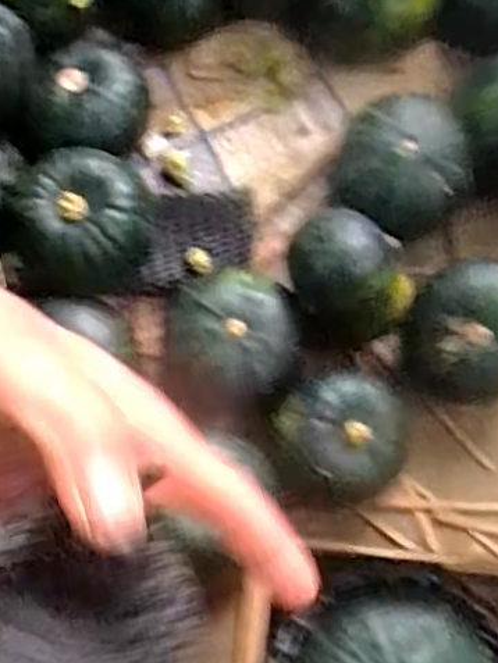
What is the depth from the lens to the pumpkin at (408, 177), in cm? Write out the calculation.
Opposite edges: (444, 101), (372, 221)
True size parallel to the image plane ≈ 9.6 cm
Size in the image = √((444 − 372)² + (221 − 101)²) = 140 px
Focal length ≈ 790 px
Distance from the camera = focal length × true size / size in the image = 790 × 9.6 / 140 = 54.2 cm
